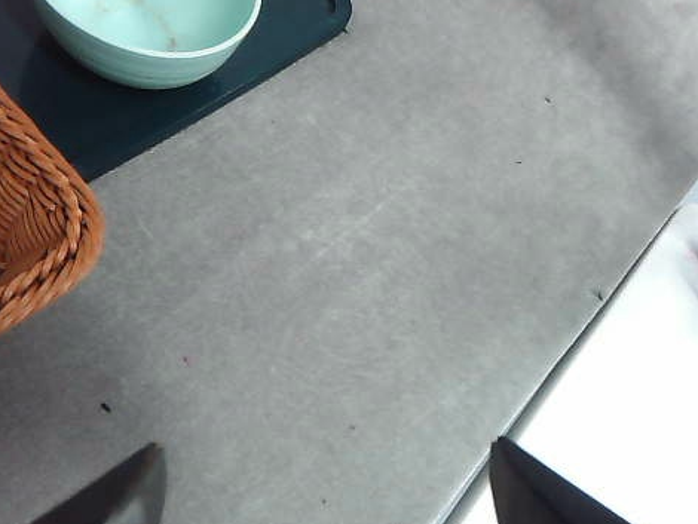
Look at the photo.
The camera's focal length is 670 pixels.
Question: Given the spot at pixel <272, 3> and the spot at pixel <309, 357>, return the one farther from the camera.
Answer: The spot at pixel <272, 3>.

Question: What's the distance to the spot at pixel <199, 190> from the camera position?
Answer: About 373 mm.

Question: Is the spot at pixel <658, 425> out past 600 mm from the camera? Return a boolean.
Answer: False

